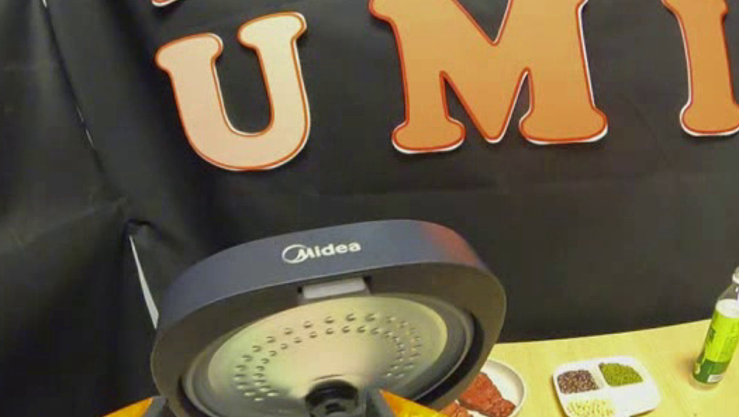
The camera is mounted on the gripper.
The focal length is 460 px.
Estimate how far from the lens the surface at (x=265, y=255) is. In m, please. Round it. 0.22
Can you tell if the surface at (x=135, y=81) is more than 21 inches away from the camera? Yes.
